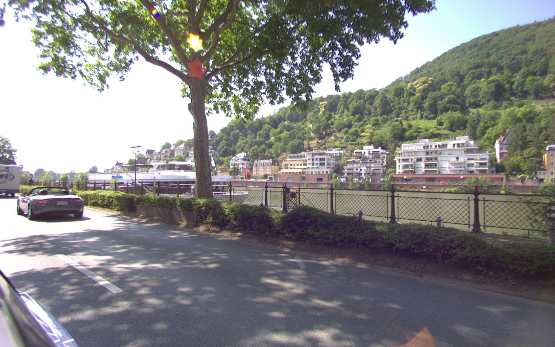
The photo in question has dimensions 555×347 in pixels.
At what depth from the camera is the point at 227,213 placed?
8404 millimetres

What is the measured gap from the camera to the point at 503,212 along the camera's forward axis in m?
7.68

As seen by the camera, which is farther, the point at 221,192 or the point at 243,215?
the point at 221,192

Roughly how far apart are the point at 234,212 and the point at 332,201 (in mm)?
4300

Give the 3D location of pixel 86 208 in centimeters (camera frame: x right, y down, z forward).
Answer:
(-710, 133, 1099)

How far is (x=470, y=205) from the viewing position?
8.16m

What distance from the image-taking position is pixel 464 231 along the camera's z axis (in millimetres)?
8227

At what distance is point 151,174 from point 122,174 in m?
9.61

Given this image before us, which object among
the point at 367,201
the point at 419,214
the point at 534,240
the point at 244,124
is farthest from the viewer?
the point at 244,124

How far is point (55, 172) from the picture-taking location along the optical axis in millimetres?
35850

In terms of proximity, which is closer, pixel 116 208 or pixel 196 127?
pixel 196 127

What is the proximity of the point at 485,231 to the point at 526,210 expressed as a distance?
1035 mm

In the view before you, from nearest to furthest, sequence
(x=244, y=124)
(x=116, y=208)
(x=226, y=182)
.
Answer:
(x=116, y=208) → (x=244, y=124) → (x=226, y=182)

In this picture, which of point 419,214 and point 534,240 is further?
point 419,214

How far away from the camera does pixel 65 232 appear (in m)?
8.37

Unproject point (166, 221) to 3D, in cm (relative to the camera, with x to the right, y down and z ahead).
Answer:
(-394, 176, 1064)

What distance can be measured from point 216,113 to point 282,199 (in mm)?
10341

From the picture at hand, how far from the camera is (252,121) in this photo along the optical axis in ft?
72.1

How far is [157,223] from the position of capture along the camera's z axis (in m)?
10.7

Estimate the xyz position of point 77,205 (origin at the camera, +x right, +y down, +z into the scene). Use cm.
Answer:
(-719, 119, 1058)

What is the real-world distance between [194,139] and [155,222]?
3688mm

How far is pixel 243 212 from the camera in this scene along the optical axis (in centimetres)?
802

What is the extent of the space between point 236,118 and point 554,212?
18.1 m
